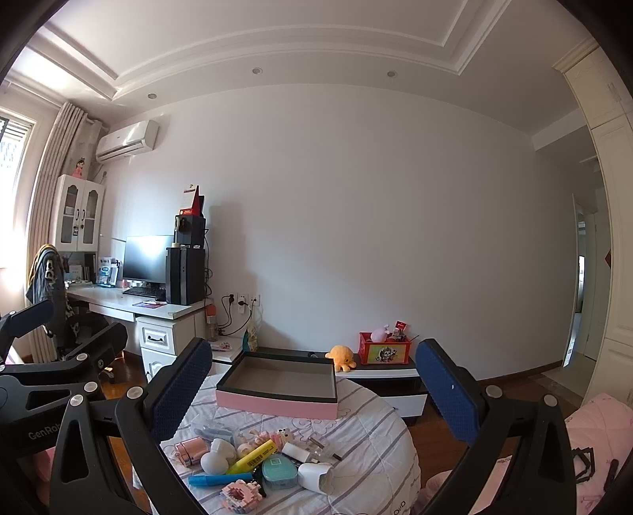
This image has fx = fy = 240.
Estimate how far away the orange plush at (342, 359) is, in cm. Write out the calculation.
Actual size: about 17.8 cm
Edges: (333, 346), (349, 370)
Apparent size = sqrt((349 - 333)^2 + (370 - 346)^2) = 29 px
Distance = focal length * actual size / apparent size = 240 * 17.8 / 29 = 147.3 cm
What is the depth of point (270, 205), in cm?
170.7
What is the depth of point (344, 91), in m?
1.670
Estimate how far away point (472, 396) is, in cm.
6.5
